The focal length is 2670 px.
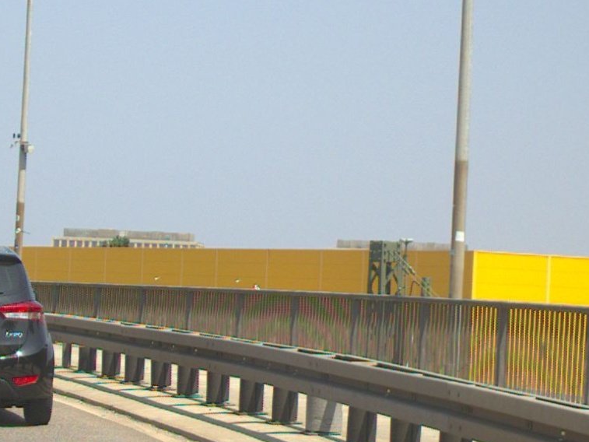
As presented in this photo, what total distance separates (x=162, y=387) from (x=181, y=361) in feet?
2.28

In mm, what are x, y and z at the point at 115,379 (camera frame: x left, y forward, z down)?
(1868, 27783, 1644)

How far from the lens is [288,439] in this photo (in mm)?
19483

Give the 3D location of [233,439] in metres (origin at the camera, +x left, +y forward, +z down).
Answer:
(0.46, 20.20, 1.65)

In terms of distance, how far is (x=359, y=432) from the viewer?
66.0ft

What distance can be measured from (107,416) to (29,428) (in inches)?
58.7

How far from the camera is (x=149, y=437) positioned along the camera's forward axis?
20.7m

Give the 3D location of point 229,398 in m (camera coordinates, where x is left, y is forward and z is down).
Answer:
(0.59, 24.27, 1.61)

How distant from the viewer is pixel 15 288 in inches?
877

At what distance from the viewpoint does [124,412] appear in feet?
78.1

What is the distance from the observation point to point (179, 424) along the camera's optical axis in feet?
72.5

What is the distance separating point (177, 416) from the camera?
75.2ft

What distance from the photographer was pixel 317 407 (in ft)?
74.2

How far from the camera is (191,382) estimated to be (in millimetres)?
26802

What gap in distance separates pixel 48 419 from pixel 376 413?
4310mm
